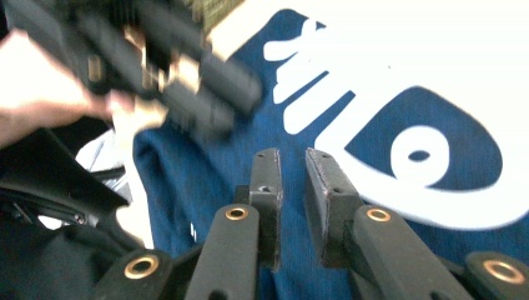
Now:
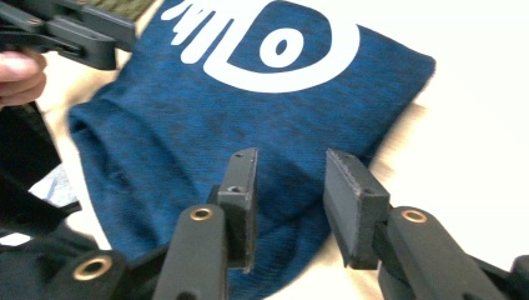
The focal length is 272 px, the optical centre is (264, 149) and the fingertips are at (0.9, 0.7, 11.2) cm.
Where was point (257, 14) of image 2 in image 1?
[388, 100]
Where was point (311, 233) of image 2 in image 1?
out of view
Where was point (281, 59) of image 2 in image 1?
[414, 167]
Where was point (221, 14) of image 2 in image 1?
[336, 79]
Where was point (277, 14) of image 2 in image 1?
[414, 105]
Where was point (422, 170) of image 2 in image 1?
out of view
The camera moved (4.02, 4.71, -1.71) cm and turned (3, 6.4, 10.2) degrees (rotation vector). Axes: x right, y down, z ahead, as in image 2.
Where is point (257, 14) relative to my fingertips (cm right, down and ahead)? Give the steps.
In image 1: (388, 100)
Lens distortion: small
With the camera's turn undone = (388, 100) rotated by (-3, -6.4, -10.2) degrees = (343, 99)
Shift in x = 343 - 257 = 86 px
Pixels from centre = 343 - 264 = 79 px
Depth = (focal length * move right - pixels from centre * move ahead) / shift = (272 * 4.02 - 79 * (-1.71)) / 86 = (1093.44 - (-135.09)) / 86 = 1228.53 / 86 = 14.3 cm
Right of the camera = (x - centre x) * depth / focal length = (257 - 264) * 14.3 / 272 = -0.4 cm
Down from the camera = (y - centre y) * depth / focal length = (14 - 149) * 14.3 / 272 = -7.1 cm
From the fingertips = (right, down, depth) - fingertips = (-0.4, -7.1, 14.3) - (0.9, 0.7, 11.2) = (-1.3, -7.8, 3.1) cm
Between the fingers? no
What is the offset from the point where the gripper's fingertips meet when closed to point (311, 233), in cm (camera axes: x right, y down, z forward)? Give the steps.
In image 1: out of view, so can't triangulate
Depth: about 11.9 cm
Right of the camera = (x - centre x) * depth / focal length = (311 - 264) * 11.9 / 272 = 2.1 cm
Down from the camera = (y - centre y) * depth / focal length = (233 - 149) * 11.9 / 272 = 3.7 cm
From the fingertips = (right, down, depth) - fingertips = (2.1, 3.7, 11.9) - (0.9, 0.7, 11.2) = (1.2, 3.0, 0.7) cm
Between the fingers? no
